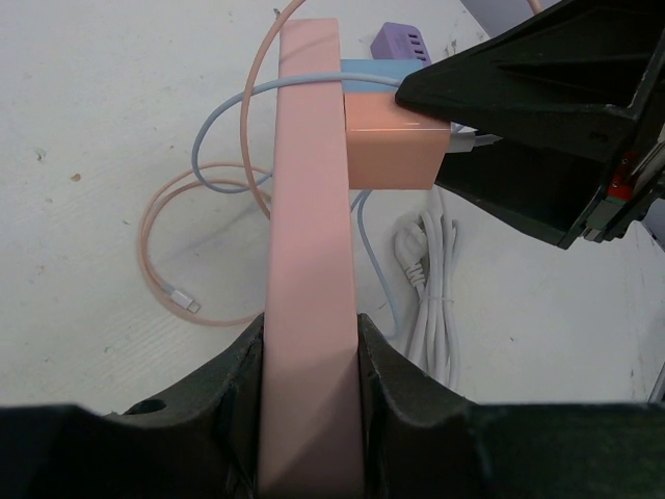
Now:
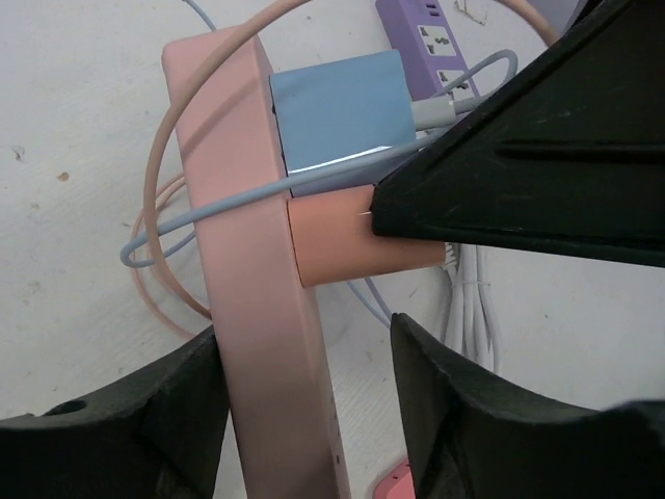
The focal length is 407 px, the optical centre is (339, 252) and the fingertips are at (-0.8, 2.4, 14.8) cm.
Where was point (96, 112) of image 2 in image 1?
[110, 125]
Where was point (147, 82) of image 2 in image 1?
[158, 102]
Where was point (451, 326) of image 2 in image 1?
[415, 339]
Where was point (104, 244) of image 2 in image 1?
[105, 238]
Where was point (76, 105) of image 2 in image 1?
[94, 118]
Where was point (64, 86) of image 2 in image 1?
[86, 102]
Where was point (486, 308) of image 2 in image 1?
[448, 324]
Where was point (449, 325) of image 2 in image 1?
[413, 338]
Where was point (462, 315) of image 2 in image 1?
[425, 329]
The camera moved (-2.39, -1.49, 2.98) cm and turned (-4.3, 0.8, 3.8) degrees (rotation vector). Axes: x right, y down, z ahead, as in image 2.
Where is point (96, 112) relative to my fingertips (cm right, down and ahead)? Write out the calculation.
Match in image 1: (110, 125)
Lens distortion: small
Without the rotation = (110, 125) rotated by (4.3, -0.8, -3.8) degrees = (87, 106)
Disparity in x = 87 − 96 = -9 px, too small to triangulate
Depth ≈ 26.8 cm
Right of the camera ≈ -16.3 cm
Down from the camera ≈ -9.4 cm
Offset = (right, down, depth) − fingertips = (-16.3, -9.4, 26.8) − (-0.8, 2.4, 14.8) = (-15.5, -11.8, 12.0) cm
If I closed now, would that point be between the fingertips? no
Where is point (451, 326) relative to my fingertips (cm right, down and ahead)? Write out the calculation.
Match in image 1: (415, 339)
Lens distortion: small
Without the rotation = (415, 339) rotated by (4.3, -0.8, -3.8) degrees = (413, 302)
Disparity in x = 413 − 451 = -38 px
Pixels from centre = 413 − 339 = 74 px
Depth = (focal length × move right − pixels from centre × move ahead) / disparity = (407 × (-2.39) − 74 × 2.98) / (-38) = (-972.73 − 220.52) / (-38) = -1193.25 / (-38) = 31.4 cm
Right of the camera = (x − centre x) × depth / focal length = (451 − 339) × 31.4 / 407 = 8.6 cm
Down from the camera = (y − centre y) × depth / focal length = (326 − 252) × 31.4 / 407 = 5.7 cm
Offset = (right, down, depth) − fingertips = (8.6, 5.7, 31.4) − (-0.8, 2.4, 14.8) = (9.4, 3.3, 16.6) cm
If I closed now, would that point be between the fingertips? no
